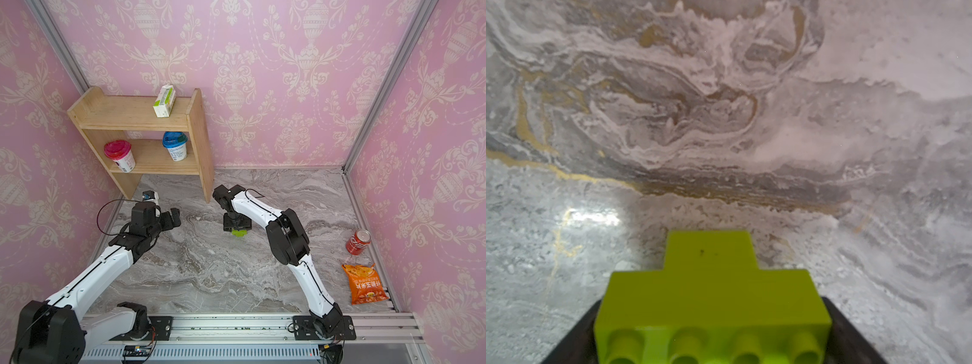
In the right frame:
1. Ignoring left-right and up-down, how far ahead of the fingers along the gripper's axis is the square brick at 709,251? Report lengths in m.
That'd be 0.014 meters.
